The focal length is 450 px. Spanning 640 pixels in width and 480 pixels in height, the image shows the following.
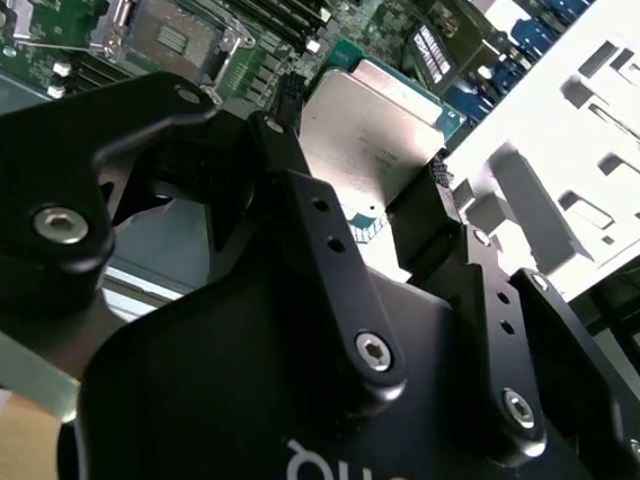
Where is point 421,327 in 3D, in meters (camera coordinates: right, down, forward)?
(0.021, 0.018, 0.091)

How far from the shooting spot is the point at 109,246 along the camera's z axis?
66mm

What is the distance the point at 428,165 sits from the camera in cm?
15.6

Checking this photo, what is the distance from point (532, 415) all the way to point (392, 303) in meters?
0.032

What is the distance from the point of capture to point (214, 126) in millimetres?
112

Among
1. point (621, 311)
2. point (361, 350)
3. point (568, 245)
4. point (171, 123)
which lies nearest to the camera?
point (361, 350)

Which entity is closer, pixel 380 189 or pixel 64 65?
pixel 380 189

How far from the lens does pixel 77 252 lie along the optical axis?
0.062 m

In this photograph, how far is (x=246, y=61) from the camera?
1.100 feet

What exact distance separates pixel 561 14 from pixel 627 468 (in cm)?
19.5

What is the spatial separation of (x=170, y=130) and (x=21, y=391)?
0.188ft

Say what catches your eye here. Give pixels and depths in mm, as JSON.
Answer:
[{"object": "cpu", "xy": [378, 136], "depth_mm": 148}]

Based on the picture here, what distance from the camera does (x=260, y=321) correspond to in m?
0.074

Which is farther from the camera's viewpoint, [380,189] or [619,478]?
[380,189]

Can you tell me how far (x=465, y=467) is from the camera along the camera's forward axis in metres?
0.071

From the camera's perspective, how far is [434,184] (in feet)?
0.489

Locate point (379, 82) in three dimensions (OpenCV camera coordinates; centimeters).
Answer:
(1.9, -4.9, 13.9)

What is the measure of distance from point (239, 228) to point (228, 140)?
0.89 inches
